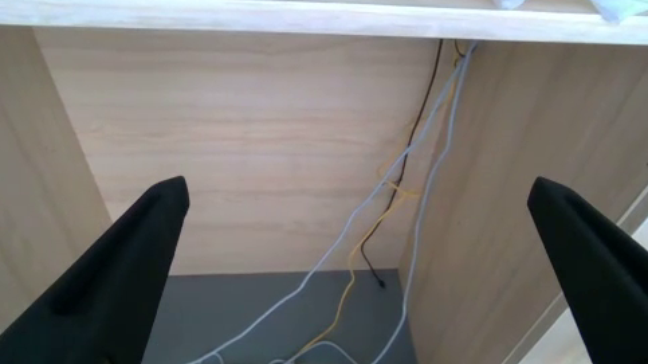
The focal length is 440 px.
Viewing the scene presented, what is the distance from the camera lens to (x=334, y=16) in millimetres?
274

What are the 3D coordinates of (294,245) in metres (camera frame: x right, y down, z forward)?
(-0.076, 0.164, 1.106)

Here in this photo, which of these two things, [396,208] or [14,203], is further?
[396,208]

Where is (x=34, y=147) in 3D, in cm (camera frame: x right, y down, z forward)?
(-46.0, -5.4, 70.3)

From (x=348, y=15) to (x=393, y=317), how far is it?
954mm

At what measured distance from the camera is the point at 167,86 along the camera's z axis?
784mm

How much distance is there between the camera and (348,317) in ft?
3.58

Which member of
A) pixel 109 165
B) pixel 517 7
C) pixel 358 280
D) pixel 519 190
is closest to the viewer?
pixel 517 7

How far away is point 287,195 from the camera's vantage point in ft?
3.24

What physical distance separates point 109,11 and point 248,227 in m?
0.82

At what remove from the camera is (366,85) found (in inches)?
31.58

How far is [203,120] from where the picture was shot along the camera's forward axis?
2.745ft

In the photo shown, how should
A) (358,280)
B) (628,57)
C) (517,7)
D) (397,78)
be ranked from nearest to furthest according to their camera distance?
(517,7) < (628,57) < (397,78) < (358,280)

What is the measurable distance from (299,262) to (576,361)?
69.4 cm

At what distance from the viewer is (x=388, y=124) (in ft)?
2.84

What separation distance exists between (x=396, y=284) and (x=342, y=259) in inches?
6.28

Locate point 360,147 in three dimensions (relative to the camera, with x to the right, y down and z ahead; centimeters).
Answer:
(7.2, -6.6, 89.8)

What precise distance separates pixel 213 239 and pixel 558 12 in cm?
93.9

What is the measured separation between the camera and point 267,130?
86.1cm

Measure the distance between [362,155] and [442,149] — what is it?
6.27 inches

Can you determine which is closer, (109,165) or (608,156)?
(608,156)

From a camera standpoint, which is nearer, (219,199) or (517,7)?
(517,7)

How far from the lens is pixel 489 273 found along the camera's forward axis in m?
0.70
